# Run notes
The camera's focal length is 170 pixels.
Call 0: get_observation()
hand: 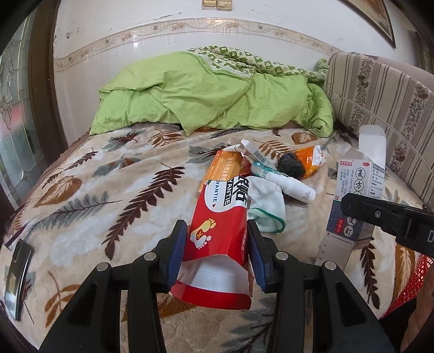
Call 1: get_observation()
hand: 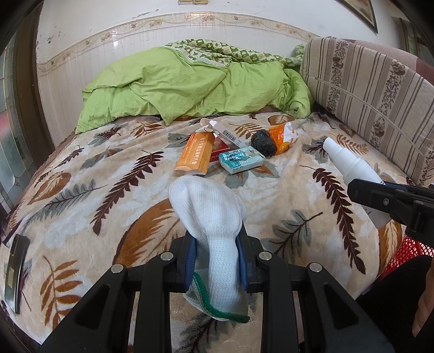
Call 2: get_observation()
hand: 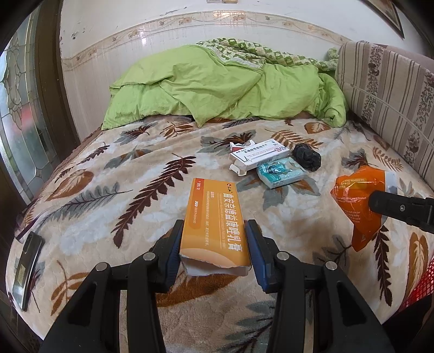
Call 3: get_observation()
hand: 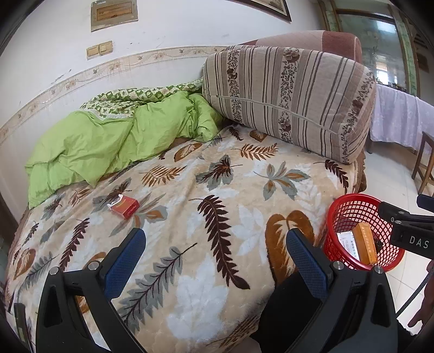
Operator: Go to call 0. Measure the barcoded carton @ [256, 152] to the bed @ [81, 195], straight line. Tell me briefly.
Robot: It comes to 35.5 cm.
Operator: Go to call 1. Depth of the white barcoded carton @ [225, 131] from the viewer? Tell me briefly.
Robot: The depth is 30.6 cm.
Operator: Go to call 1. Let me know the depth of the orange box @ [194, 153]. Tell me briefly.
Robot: About 30.1 cm from the camera.
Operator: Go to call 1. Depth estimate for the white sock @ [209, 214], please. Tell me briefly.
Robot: That's 9.3 cm.
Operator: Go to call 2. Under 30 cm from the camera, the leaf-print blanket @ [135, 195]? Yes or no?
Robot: yes
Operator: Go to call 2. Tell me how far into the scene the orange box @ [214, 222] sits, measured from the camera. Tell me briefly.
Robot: Looks like 11.8 cm.
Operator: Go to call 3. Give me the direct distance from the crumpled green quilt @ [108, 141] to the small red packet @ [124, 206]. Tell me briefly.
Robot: It comes to 37.8 cm.
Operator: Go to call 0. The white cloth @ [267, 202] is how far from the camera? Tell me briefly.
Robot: Roughly 22.7 cm from the viewpoint.
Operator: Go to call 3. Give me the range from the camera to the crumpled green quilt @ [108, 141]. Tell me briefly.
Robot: About 58.1 cm from the camera.
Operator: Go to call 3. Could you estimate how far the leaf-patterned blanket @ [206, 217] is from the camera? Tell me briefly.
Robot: Its depth is about 33.2 cm.
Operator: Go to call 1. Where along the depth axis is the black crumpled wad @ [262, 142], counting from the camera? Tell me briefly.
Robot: About 33.3 cm.
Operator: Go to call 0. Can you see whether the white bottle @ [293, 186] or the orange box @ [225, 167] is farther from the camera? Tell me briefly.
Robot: The orange box, by depth.
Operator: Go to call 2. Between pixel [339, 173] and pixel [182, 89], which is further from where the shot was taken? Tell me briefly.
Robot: It would be pixel [182, 89].
